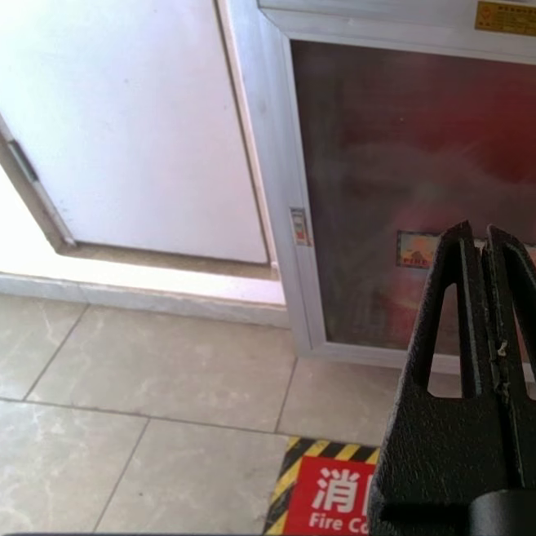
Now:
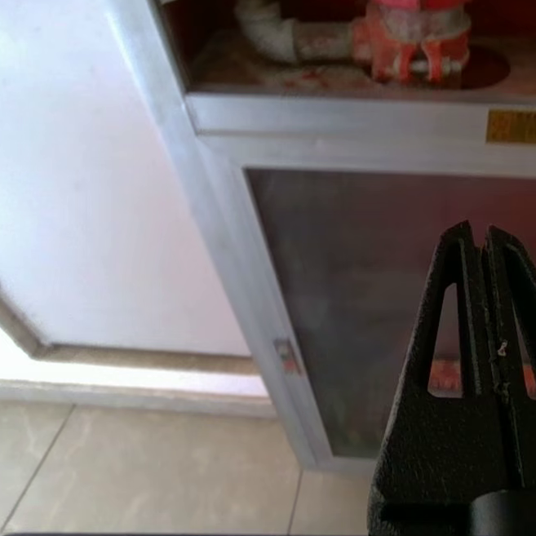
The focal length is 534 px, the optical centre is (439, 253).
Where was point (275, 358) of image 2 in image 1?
[290, 227]
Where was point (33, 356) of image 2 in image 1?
[58, 251]
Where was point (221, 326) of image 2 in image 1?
[234, 228]
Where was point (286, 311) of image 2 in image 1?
[305, 180]
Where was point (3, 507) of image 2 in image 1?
[25, 381]
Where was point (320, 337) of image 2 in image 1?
[329, 209]
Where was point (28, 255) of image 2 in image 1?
[70, 148]
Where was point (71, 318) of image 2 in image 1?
[98, 215]
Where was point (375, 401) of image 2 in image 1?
[368, 280]
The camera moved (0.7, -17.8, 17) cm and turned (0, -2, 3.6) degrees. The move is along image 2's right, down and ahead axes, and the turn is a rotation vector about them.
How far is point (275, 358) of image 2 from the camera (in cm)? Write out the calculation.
Same point in image 1: (290, 227)
Lens distortion: small
Without the rotation = (290, 227) rotated by (0, 2, -3.6) degrees = (309, 236)
Disparity in y = 236 − 358 = -122 px
Pixels from centre = 236 − 253 = -17 px
Depth = (focal length × move down − pixels from centre × move ahead) ÷ disparity = (534 × (-17.8) − (-17) × 17) ÷ (-122) = (-9505.2 − (-289)) ÷ (-122) = -9216.2 ÷ (-122) = 75.5 cm
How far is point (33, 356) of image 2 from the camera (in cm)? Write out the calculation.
Same point in image 1: (58, 251)
Lens distortion: too large to triangulate
Estimated depth ≈ 117.0 cm
